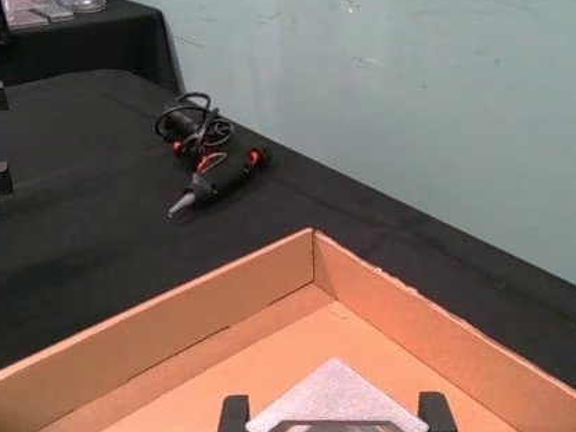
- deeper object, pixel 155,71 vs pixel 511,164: Pixel 155,71
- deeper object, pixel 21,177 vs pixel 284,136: Pixel 284,136
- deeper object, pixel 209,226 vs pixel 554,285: Pixel 209,226
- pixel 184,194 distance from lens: 17.3 inches
